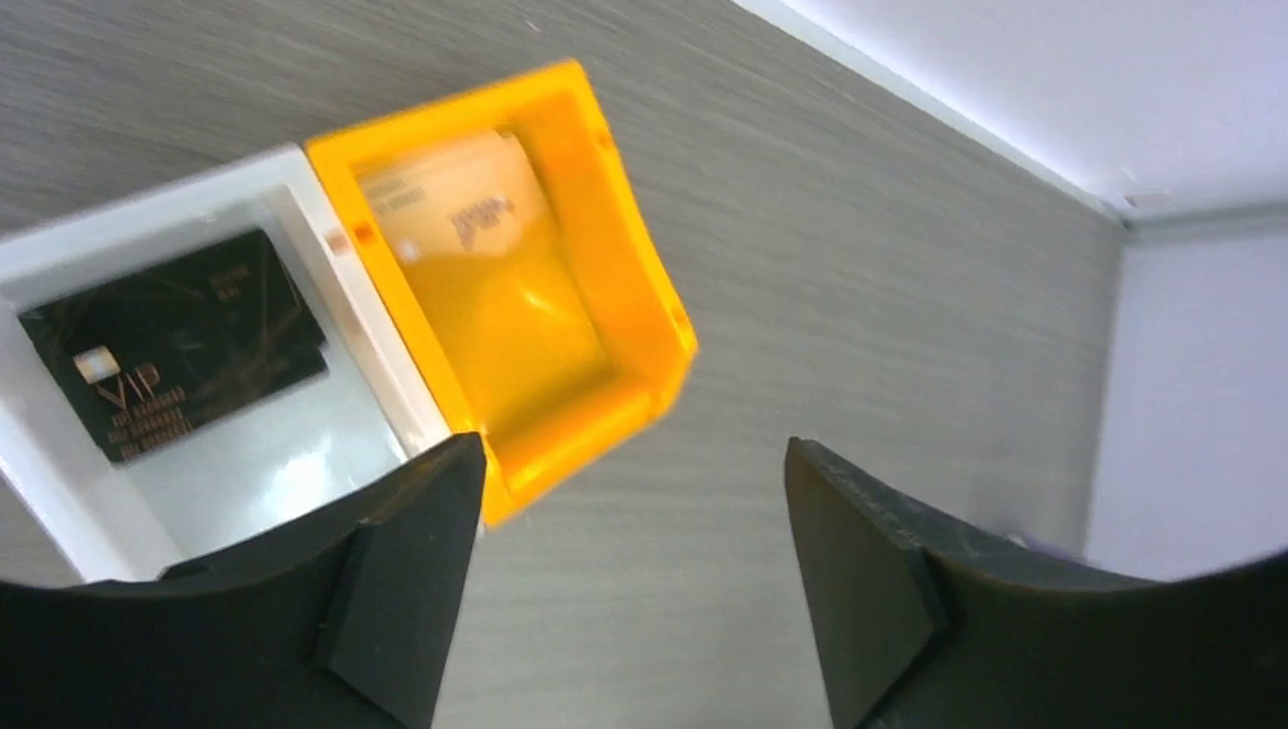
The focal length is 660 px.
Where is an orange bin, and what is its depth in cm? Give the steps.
Position in the image: (476, 183)
Edges: (440, 102), (607, 448)
Span in pixels = sqrt((607 - 440)**2 + (448 - 102)**2) = 384 px
True span ~ 17.8 cm
Distance = focal length * true span / span in pixels = 660 * 17.8 / 384 = 30.6 cm
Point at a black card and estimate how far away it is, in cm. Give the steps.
Position in the image: (176, 342)
Edges: (146, 269), (212, 421)
Span in pixels = sqrt((212 - 146)**2 + (421 - 269)**2) = 166 px
True span ~ 6.4 cm
Distance = focal length * true span / span in pixels = 660 * 6.4 / 166 = 25.4 cm
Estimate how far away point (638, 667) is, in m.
0.403
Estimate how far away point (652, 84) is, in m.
0.391
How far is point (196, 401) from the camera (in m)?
0.263
